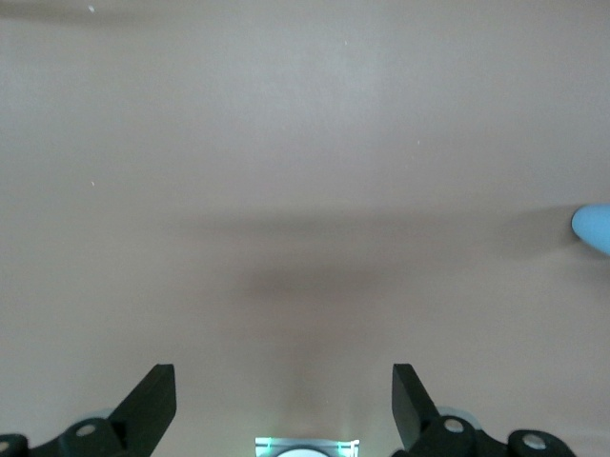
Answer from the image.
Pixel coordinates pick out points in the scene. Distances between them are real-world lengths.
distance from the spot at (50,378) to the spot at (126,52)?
Straight line: 586 mm.
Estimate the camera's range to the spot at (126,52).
515 mm, roughly.
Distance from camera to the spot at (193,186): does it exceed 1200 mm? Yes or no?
No.
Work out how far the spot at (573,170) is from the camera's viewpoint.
Its depth is about 548 mm.
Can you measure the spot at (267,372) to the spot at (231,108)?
Somewhere around 450 mm.
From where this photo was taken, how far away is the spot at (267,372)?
Around 658 mm.
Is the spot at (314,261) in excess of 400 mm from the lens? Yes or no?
Yes.
